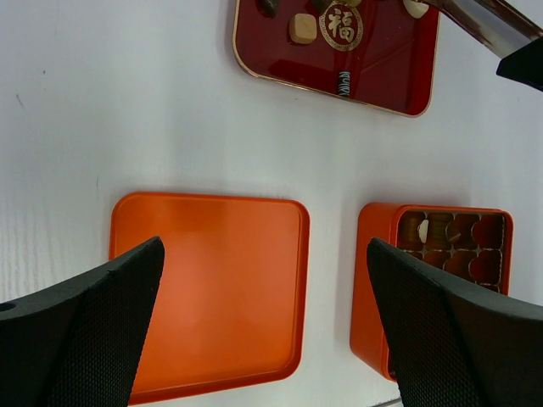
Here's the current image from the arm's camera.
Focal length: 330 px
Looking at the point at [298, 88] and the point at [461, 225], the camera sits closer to the point at [298, 88].
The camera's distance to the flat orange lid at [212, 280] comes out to 0.315 m.
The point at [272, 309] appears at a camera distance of 0.340 m.
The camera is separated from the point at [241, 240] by 0.324 m.
